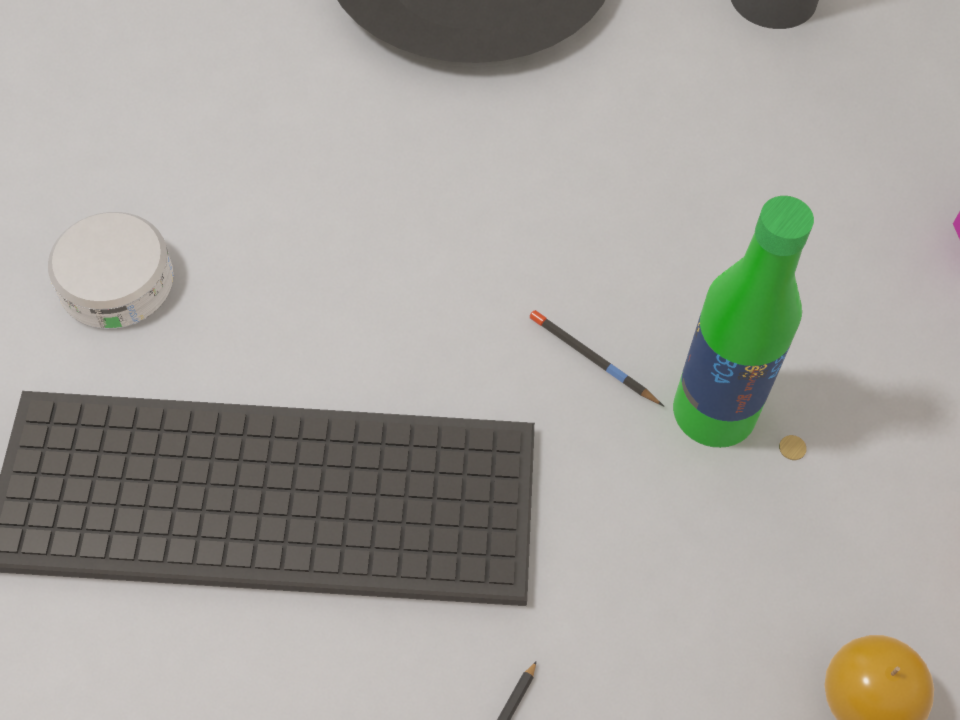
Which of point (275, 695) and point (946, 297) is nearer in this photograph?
point (275, 695)

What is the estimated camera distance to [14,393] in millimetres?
946

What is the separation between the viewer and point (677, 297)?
1.000 meters

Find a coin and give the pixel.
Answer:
(792, 447)

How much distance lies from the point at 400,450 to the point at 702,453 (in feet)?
0.692

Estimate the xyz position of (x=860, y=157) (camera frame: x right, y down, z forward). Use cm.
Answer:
(30.4, -16.2, 107.1)

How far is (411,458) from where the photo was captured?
912mm

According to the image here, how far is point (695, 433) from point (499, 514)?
0.152 m

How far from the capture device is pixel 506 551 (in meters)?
0.877

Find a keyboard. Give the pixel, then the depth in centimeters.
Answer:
[268,498], 89.1 centimeters

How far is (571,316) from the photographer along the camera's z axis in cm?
98.9

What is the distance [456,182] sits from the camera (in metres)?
1.049

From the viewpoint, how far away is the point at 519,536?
88.5 centimetres

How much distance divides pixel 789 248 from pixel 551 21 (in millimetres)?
443

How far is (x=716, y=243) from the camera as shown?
3.365 ft

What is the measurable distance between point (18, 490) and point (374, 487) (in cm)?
23.6

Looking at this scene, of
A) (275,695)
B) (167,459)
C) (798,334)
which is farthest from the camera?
(798,334)

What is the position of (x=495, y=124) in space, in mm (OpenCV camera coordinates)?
(13, -190, 1079)

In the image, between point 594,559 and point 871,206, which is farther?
point 871,206
